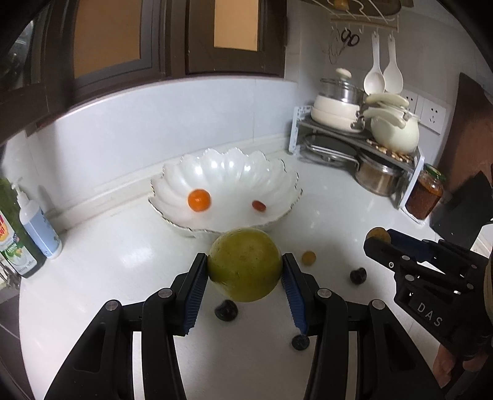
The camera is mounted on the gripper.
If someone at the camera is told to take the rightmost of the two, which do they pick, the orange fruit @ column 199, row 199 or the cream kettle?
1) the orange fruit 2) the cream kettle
2) the cream kettle
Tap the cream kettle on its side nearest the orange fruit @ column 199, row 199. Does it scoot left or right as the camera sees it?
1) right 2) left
1) right
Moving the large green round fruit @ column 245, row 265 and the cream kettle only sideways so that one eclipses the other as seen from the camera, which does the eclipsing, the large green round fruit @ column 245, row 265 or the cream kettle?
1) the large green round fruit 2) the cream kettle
1) the large green round fruit
